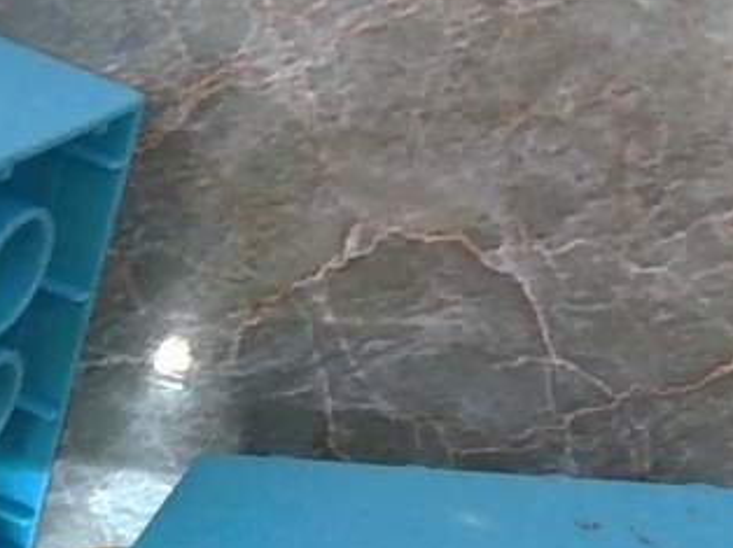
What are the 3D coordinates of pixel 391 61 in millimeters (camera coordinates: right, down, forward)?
(2, -21, 89)

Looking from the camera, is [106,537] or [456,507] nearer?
[456,507]

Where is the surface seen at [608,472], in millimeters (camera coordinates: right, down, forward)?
(27, 22, 101)

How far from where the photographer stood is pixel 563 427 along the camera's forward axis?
0.100 m

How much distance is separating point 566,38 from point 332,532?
0.052 m

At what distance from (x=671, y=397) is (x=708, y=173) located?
2.5 cm

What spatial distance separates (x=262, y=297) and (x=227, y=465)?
18 mm

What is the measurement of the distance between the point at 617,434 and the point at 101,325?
0.194 ft

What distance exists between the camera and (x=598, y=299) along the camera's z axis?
9.3cm

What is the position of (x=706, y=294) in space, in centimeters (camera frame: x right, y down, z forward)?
(3.5, 0.2, 9.1)

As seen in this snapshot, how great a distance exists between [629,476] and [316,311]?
3.9 centimetres

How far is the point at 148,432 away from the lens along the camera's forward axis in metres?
0.111

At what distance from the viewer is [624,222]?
0.295 ft

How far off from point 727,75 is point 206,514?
0.065m

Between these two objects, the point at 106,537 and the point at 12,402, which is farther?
the point at 106,537

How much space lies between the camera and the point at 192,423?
0.359 ft

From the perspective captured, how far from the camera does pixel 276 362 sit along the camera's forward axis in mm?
104

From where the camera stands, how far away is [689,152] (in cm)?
8.6

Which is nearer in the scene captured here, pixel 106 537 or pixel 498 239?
pixel 498 239

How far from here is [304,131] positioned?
94 mm

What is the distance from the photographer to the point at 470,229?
94 millimetres
